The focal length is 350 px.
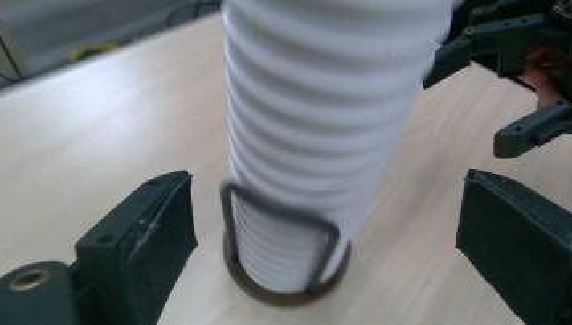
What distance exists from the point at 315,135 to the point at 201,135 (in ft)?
0.834

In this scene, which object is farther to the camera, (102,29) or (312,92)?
(102,29)

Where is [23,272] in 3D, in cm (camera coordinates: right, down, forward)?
(-4.7, 2.0, 6.2)

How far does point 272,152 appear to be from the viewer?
15.6 cm

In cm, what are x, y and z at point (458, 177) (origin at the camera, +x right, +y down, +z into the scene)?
(19.3, 1.7, 38.5)

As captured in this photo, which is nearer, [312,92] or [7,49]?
[312,92]

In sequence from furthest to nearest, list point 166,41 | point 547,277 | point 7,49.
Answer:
point 7,49 > point 166,41 > point 547,277

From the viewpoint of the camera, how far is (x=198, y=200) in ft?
1.061

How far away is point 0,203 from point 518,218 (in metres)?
0.367

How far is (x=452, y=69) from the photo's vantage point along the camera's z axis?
0.260 meters

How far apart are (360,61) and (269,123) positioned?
45mm

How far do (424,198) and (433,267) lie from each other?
0.078 metres

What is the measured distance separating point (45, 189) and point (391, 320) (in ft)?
1.036

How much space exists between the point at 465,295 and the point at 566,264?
27.3 centimetres

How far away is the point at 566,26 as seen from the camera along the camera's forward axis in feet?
0.724

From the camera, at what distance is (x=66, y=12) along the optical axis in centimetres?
161.1

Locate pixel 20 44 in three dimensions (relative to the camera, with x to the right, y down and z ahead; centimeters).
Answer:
(-106.2, -47.2, 141.0)

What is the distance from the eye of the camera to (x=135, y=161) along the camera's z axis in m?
0.342

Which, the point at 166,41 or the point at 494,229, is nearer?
the point at 494,229

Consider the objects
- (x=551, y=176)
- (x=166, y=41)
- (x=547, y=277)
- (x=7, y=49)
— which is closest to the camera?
(x=547, y=277)

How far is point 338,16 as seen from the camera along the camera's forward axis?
107 mm

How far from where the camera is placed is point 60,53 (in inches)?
56.34

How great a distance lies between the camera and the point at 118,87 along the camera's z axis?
407mm
